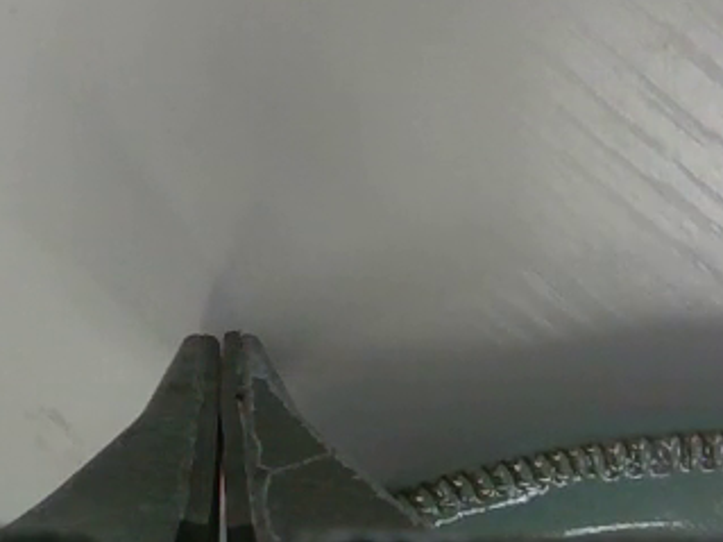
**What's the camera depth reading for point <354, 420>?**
Approx. 156 millimeters.

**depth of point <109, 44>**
Approx. 142 millimeters.

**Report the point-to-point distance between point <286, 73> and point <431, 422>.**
Approx. 58 millimeters.

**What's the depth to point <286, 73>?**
Approx. 141 millimeters.

